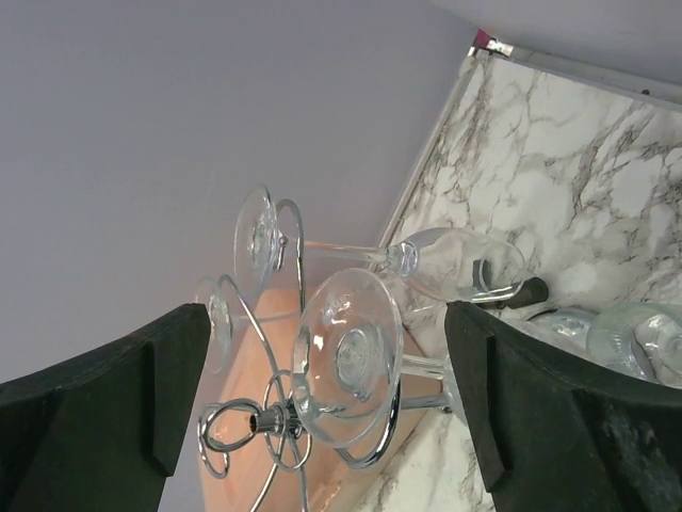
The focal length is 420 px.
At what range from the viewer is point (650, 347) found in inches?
14.28

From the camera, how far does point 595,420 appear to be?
63mm

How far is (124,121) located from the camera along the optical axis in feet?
1.471

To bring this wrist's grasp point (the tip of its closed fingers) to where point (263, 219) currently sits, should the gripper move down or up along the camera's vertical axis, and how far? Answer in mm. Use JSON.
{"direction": "up", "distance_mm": 42}

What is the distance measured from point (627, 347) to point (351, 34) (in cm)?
45.0

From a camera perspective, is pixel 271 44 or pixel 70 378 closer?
pixel 70 378

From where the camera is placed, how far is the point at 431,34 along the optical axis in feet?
1.817

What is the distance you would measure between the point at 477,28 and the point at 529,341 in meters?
0.600

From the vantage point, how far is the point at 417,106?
1.983ft

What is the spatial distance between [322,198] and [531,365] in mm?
545

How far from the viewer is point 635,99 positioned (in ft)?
1.312

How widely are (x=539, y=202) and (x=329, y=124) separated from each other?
0.920ft

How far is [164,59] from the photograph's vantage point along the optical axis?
0.435 metres

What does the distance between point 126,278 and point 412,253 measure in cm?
42.1

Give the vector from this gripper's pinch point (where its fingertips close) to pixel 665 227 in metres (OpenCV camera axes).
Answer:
(0.293, -0.047, 0.219)

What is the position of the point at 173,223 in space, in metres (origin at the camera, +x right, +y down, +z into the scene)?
(-0.219, -0.045, 0.535)

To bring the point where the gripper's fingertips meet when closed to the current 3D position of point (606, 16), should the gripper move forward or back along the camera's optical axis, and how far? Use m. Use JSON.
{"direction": "forward", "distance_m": 0.184}

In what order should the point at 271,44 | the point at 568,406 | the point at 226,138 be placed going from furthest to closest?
the point at 226,138 → the point at 271,44 → the point at 568,406

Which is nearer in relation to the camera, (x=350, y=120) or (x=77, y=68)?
(x=77, y=68)

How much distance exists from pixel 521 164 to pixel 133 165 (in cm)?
45.4

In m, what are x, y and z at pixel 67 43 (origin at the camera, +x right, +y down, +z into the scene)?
(-0.263, -0.204, 0.393)

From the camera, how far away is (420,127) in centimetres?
62.6

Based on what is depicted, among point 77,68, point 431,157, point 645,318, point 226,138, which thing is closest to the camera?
point 645,318

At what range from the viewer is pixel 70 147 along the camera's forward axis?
0.440 meters

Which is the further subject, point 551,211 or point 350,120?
point 350,120

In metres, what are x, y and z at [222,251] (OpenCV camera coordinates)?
(-0.171, -0.010, 0.589)

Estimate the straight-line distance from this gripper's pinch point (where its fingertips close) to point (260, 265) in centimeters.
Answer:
10.0
